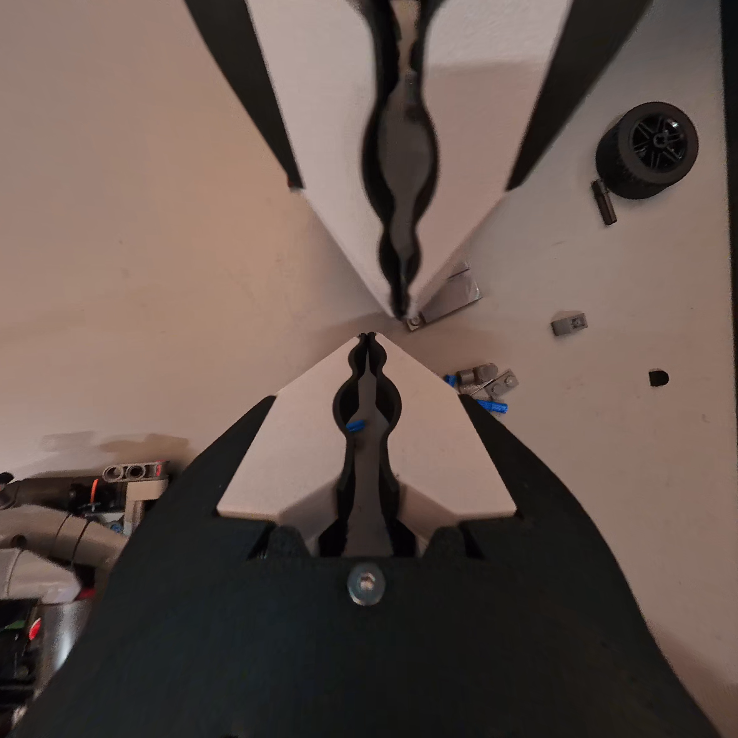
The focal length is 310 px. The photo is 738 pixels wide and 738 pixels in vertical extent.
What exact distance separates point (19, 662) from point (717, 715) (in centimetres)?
31.9

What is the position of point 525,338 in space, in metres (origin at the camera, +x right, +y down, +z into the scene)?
(0.082, -0.016, 0.163)

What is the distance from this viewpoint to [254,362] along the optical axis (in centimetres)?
15.6

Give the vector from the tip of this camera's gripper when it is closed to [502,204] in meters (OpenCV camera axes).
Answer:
(0.071, -0.072, 0.013)

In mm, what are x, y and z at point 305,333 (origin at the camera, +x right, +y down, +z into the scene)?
(-32, -18, 158)

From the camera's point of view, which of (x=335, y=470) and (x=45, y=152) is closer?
(x=335, y=470)

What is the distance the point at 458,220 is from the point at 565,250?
0.11 metres

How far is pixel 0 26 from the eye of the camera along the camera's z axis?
0.508 ft

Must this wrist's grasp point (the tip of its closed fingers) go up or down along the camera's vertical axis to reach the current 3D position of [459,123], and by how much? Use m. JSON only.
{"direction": "up", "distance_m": 0.042}

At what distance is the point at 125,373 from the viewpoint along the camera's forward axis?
0.15m

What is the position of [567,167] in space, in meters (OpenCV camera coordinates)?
(0.106, -0.109, 0.166)

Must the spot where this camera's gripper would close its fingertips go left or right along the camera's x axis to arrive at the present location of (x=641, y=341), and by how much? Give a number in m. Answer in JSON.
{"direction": "right", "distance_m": 0.145}

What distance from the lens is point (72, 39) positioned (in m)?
0.16

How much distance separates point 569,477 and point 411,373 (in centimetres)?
12.0

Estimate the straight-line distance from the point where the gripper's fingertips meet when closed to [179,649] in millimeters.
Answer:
124

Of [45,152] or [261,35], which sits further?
[45,152]

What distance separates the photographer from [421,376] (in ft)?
0.34

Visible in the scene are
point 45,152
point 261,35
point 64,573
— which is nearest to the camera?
point 261,35

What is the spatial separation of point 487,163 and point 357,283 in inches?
3.55

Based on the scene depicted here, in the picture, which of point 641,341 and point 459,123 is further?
point 641,341

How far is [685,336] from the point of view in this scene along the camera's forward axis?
0.545 feet

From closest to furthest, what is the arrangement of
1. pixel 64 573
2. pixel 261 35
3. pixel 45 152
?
pixel 261 35 < pixel 64 573 < pixel 45 152

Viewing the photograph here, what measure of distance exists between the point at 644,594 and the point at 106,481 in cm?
27.3

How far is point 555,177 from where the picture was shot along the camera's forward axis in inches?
6.54

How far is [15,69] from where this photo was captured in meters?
0.15

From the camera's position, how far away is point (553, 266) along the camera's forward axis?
0.16 meters

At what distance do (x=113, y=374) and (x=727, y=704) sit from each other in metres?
0.35
